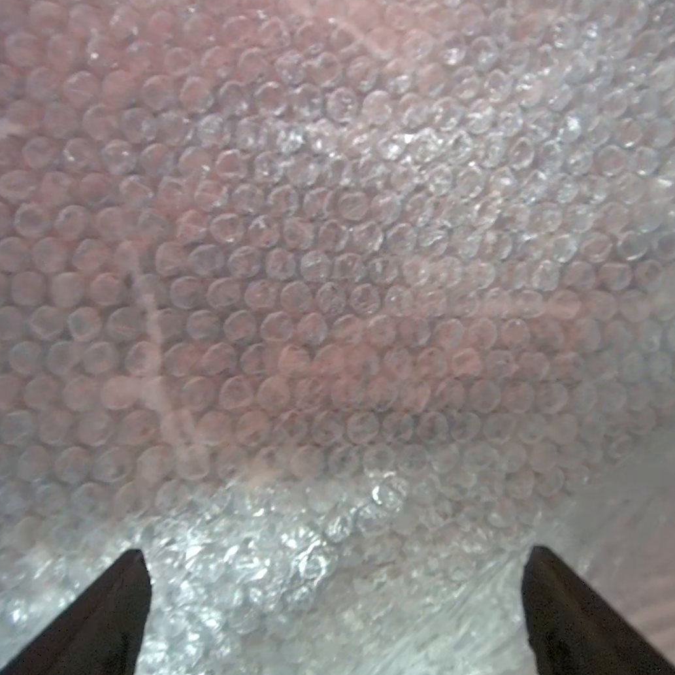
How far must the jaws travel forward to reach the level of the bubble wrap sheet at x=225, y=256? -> 65 mm.
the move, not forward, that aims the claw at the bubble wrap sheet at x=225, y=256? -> Left by 33 mm, up by 45 mm.
